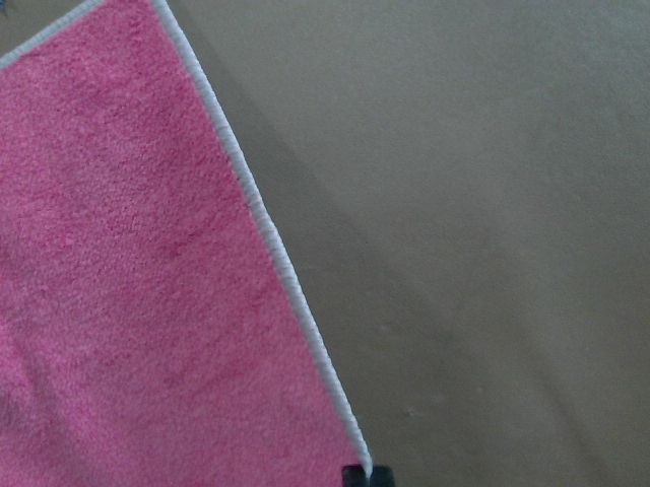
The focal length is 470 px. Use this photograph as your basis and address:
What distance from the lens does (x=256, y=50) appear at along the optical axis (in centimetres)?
21.1

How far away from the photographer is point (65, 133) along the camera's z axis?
0.217 m

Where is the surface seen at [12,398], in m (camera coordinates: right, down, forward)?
(-0.141, 0.070, 0.210)

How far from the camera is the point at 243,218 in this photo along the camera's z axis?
0.205m

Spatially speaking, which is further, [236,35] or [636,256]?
[236,35]

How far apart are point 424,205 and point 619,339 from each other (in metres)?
0.094

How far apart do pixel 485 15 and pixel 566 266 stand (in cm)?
11.1

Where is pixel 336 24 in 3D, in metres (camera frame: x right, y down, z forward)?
(0.005, -0.096, 0.207)

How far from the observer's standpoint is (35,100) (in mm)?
220

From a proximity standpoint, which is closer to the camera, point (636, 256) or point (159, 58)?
point (636, 256)

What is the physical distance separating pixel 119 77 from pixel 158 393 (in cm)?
14.4

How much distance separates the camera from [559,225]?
7.56 inches

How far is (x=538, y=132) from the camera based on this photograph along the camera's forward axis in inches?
7.68

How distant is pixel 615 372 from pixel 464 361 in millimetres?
59

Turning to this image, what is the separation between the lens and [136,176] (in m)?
0.211

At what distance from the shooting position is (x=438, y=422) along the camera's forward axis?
7.60 inches

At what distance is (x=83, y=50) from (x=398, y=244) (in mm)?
172

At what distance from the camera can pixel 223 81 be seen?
8.32 inches

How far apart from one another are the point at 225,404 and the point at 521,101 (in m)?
0.178

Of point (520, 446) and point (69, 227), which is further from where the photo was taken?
point (69, 227)

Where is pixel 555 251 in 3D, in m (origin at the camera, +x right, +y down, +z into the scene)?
(0.093, 0.004, 0.192)
